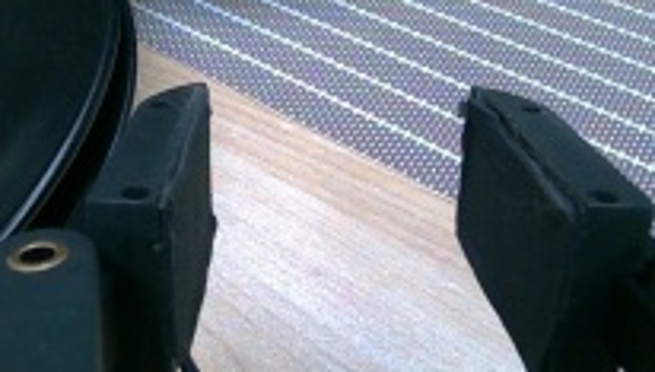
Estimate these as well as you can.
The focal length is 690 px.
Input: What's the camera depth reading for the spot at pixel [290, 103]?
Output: 19.0 cm
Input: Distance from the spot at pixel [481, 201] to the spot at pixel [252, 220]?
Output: 7.8 cm
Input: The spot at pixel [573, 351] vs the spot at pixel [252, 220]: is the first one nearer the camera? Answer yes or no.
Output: yes
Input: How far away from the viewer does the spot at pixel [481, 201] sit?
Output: 9.9 cm
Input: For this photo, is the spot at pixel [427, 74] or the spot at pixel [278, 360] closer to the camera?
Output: the spot at pixel [278, 360]
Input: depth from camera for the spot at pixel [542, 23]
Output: 21.5 cm
